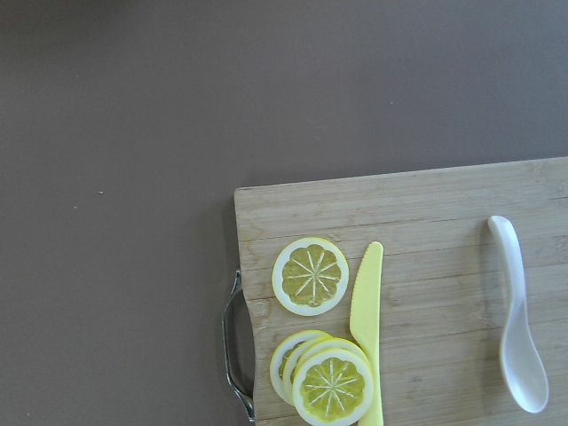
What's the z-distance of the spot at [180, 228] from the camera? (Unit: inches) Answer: I'd say 12.7 in.
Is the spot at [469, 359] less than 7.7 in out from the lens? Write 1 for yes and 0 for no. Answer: 0
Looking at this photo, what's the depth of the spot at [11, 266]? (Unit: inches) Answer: It's roughly 12.1 in from the lens.
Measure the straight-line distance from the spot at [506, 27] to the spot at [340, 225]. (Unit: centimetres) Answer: Close to 22.8 cm.
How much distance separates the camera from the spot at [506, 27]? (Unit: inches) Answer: Around 13.9 in.
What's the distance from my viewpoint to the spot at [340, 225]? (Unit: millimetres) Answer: Roughly 317 mm from the viewpoint.
